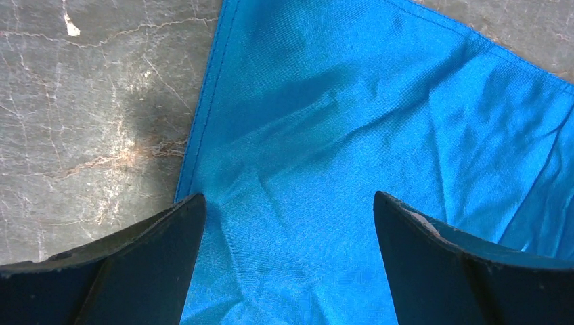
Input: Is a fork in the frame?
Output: No.
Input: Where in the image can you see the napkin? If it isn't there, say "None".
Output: <352, 122>
